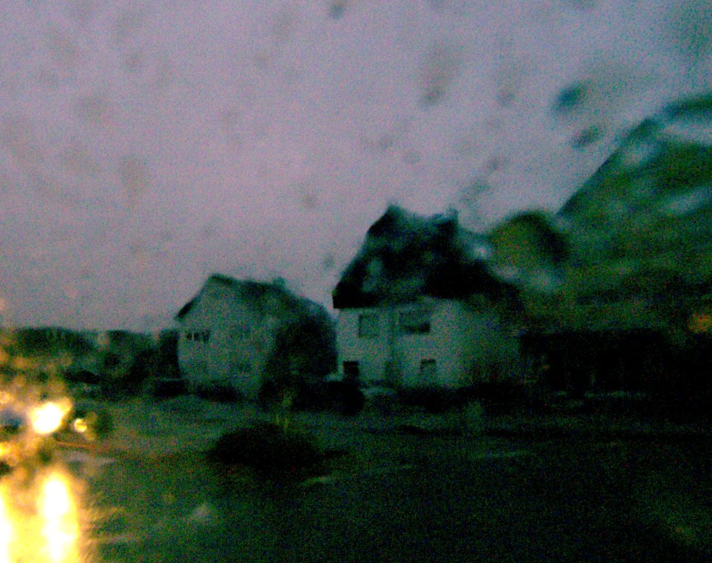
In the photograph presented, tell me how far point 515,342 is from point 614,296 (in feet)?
39.0

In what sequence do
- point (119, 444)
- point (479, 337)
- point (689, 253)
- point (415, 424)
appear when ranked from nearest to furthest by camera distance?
point (119, 444) → point (415, 424) → point (689, 253) → point (479, 337)

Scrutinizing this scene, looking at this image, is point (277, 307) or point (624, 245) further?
point (277, 307)

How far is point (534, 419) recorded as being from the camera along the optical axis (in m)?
17.4

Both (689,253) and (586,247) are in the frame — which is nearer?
(689,253)

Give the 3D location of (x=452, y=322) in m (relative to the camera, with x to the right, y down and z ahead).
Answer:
(5.15, 2.62, 36.98)

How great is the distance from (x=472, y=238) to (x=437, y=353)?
1179cm

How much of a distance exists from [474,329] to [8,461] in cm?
3195

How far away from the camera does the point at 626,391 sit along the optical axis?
30229mm

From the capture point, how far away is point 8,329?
217 ft

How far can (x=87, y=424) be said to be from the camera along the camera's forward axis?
43.3 ft

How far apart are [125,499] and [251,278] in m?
36.4

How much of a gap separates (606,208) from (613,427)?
18395 millimetres

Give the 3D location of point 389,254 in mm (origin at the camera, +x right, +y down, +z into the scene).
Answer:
(1577, -1590, 39668)

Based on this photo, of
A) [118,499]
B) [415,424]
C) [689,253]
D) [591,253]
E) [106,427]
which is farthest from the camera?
[591,253]

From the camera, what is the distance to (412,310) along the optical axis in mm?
38727

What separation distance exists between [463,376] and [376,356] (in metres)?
5.89

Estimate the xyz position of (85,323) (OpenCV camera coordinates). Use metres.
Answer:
(-15.85, 2.16, 31.08)

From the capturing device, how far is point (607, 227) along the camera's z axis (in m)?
31.7

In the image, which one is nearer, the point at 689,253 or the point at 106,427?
the point at 106,427

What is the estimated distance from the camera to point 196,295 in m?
47.2

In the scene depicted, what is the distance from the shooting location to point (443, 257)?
1479 inches

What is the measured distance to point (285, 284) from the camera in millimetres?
52358
